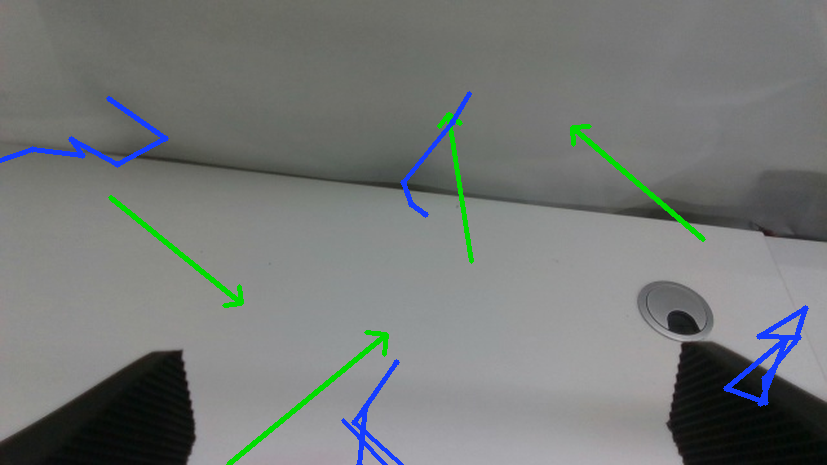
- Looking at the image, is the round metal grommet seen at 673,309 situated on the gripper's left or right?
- right
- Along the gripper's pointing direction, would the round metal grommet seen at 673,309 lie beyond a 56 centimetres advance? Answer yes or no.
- no
